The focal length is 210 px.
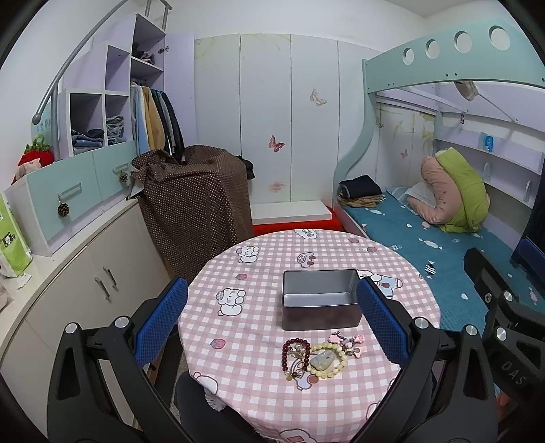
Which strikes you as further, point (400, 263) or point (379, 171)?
point (379, 171)

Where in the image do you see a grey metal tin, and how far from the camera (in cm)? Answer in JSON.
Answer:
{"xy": [320, 300], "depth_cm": 40.0}

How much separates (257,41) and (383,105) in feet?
3.882

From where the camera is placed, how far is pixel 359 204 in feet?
4.912

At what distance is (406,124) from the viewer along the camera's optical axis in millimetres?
1506

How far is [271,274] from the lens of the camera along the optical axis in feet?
1.599

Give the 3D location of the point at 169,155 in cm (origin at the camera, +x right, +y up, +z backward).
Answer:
(-65.0, 39.6, -115.5)

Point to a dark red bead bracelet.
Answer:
[295, 356]

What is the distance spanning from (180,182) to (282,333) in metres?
0.820

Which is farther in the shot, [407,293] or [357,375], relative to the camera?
[407,293]

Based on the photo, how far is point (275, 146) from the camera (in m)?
1.591

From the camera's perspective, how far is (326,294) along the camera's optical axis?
413 mm

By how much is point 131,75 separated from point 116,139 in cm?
64.2

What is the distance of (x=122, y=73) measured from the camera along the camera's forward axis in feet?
2.426

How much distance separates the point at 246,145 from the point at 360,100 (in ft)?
3.410

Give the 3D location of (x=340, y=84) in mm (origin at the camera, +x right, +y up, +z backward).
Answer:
(545, 1090, -1382)

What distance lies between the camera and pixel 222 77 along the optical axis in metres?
1.319

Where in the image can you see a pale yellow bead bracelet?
(328, 360)

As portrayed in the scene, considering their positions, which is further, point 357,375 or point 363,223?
point 363,223

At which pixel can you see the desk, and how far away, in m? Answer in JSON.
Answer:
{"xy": [258, 269], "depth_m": 0.507}

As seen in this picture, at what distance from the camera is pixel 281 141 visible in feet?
5.169
